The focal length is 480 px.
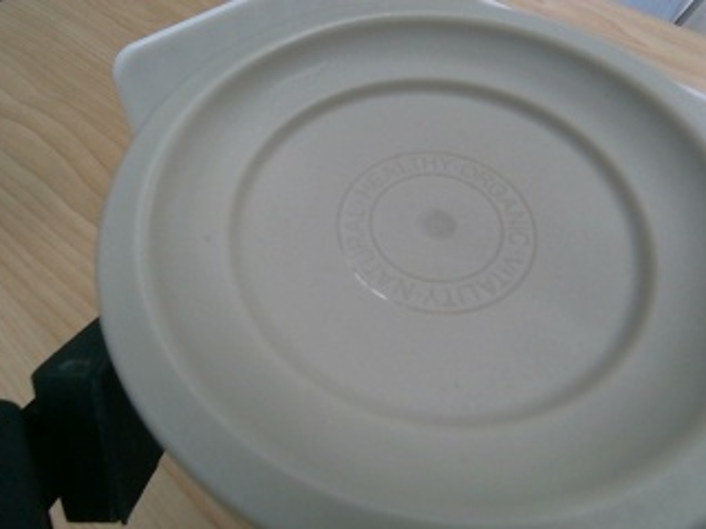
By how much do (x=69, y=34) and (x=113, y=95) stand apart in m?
0.086

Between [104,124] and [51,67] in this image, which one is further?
[51,67]

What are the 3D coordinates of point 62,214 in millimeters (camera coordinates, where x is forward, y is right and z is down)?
(237, -142, -24)

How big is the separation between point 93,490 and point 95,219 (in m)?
0.199

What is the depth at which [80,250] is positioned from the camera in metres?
0.225

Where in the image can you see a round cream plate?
[437,241]

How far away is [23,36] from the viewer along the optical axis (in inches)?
12.98

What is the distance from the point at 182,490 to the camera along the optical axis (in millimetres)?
165

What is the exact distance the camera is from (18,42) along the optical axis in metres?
0.325

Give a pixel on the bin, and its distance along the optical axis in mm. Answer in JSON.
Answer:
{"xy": [144, 56], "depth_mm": 161}

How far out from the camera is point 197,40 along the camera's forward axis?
0.564 feet

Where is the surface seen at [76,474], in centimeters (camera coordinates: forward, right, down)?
(6.7, -3.8, 2.9)

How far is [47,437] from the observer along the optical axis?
0.065m

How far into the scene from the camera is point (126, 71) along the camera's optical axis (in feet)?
0.522

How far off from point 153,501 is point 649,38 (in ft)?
1.399

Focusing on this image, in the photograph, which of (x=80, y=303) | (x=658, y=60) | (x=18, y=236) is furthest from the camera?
(x=658, y=60)

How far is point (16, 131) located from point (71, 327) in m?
0.144

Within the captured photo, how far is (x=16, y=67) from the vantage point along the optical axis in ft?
1.015

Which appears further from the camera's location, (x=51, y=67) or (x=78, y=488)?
(x=51, y=67)
